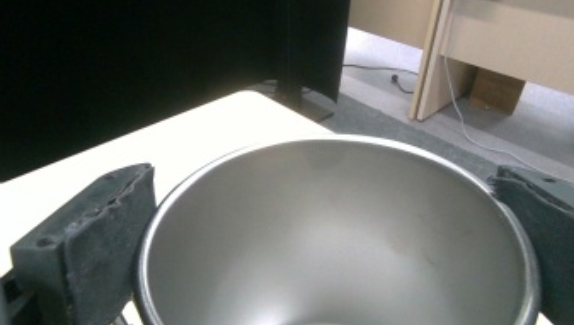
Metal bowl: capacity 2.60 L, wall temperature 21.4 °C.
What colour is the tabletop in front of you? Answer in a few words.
White.
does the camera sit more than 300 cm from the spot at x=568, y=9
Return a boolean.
False
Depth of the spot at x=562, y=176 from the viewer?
The camera is separated from the spot at x=562, y=176 by 148 cm.
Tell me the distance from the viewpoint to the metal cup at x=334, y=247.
The distance between the lens and the metal cup at x=334, y=247 is 12 cm.
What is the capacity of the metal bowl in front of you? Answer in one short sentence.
The metal bowl's capacity is 2.60 L.
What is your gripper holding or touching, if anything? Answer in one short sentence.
The gripper's two dark fingers are on either side of a metal bowl, apparently holding it.
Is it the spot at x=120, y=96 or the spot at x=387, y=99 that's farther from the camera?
Measured from the camera, the farther of the spot at x=120, y=96 and the spot at x=387, y=99 is the spot at x=387, y=99.
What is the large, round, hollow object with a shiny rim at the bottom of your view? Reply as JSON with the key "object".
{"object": "bowl"}
